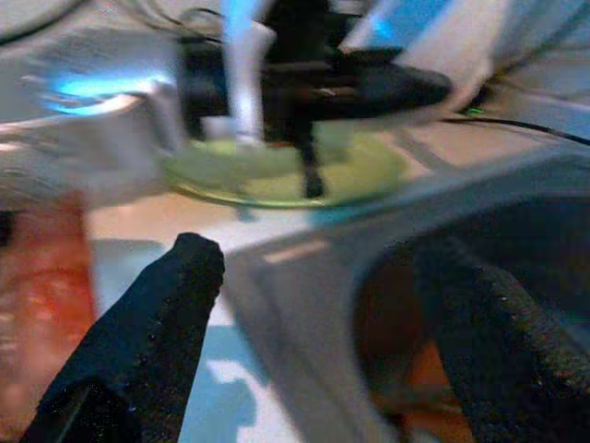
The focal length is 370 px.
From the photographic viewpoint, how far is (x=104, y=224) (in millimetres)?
282

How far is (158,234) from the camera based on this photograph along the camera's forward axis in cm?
26.9

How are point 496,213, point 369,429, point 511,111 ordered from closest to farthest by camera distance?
point 369,429, point 496,213, point 511,111

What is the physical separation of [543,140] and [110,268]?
47.2 cm

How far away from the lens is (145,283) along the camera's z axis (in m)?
0.074

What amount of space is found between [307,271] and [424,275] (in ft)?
0.461

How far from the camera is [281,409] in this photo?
0.524 ft

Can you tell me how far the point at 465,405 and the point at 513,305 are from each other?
2.6cm

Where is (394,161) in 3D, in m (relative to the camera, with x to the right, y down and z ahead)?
(0.099, -0.054, 0.354)

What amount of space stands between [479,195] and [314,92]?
0.727 feet

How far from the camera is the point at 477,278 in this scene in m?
0.075

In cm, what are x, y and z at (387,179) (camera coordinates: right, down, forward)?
(8.5, -3.3, 32.2)

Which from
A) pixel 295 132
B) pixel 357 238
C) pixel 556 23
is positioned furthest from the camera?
pixel 556 23

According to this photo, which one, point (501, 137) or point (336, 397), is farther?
point (501, 137)

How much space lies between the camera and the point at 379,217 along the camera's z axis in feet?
0.946

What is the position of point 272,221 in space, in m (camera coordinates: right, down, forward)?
(-0.014, 0.003, 0.281)

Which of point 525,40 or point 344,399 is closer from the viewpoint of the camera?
point 344,399

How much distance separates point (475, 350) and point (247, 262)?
0.577ft

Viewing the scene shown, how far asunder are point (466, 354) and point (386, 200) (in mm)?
240

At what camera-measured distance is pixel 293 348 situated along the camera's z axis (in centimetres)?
18.5

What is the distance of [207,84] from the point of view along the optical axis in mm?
167

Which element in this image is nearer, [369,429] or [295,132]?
[369,429]

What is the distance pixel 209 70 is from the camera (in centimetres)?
16.5
